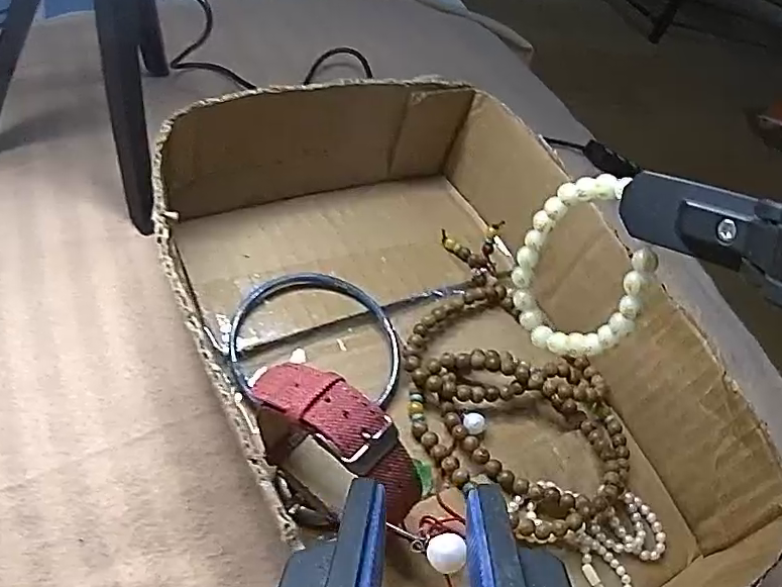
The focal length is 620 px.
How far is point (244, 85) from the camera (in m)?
0.34
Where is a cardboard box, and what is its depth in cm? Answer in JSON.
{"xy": [348, 181], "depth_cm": 31.1}
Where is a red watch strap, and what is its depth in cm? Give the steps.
Pixel: (315, 400)
Edge pixels: (275, 365), (419, 496)
Apparent size = √((419 - 275)² + (496 - 365)²) = 195 px
Actual size ≈ 6.1 cm
Distance from the camera = focal length × actual size / apparent size = 620 × 6.1 / 195 = 19.4 cm
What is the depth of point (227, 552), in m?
0.20
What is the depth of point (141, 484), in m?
0.20
